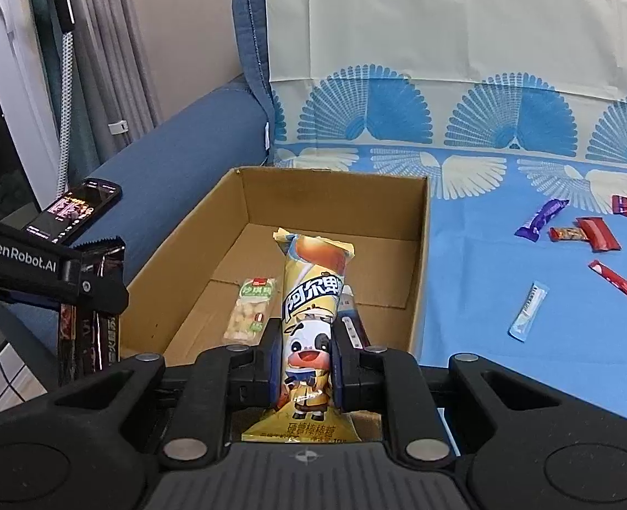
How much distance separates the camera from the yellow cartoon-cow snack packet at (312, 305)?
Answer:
The yellow cartoon-cow snack packet at (312, 305) sits about 5.3 in away.
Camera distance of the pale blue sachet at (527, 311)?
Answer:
Roughly 18.6 in from the viewpoint.
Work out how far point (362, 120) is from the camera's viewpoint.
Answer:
Point (362, 120) sits about 31.3 in away.
